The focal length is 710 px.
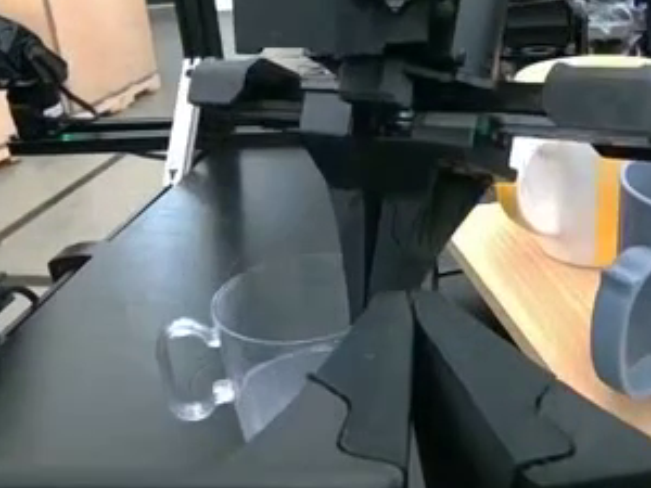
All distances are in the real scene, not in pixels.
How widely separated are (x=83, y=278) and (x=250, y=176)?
0.702 feet

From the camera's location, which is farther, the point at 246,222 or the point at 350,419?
the point at 246,222

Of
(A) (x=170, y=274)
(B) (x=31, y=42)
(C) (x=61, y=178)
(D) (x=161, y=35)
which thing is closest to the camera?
(A) (x=170, y=274)

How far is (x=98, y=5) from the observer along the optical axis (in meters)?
3.538

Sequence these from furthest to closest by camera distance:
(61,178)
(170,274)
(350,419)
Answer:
(61,178)
(170,274)
(350,419)

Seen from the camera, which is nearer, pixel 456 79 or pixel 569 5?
pixel 456 79

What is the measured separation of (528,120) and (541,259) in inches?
8.03

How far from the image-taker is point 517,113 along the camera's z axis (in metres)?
0.218

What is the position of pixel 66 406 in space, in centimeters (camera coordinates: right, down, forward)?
(-14.9, 9.3, 40.9)

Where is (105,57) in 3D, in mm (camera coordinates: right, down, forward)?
(-1160, -986, 3624)

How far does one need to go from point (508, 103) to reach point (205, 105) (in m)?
0.126

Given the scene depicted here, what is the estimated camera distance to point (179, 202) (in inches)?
26.25

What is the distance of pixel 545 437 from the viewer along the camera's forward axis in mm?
62

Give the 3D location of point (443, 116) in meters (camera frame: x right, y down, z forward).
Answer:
(0.040, -0.043, 0.232)

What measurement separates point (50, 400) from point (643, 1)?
2352mm

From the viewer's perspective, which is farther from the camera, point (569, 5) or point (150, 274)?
point (569, 5)

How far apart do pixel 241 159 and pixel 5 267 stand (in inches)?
80.79

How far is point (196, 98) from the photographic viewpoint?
28.1 centimetres

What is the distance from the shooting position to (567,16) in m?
0.661

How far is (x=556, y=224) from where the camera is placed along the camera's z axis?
14.86 inches

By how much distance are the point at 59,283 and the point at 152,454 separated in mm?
225

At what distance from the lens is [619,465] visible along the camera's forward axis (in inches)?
2.24

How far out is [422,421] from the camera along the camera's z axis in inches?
3.48
